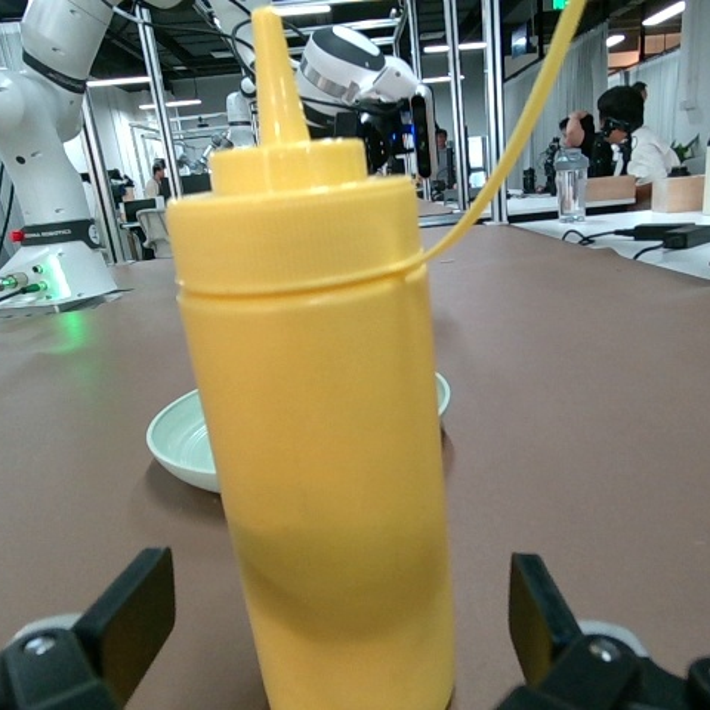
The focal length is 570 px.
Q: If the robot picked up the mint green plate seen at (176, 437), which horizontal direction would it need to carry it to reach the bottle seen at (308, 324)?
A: right
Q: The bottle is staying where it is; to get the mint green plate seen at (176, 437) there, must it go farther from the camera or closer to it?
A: closer
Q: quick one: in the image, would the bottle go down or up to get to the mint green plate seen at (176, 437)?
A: down
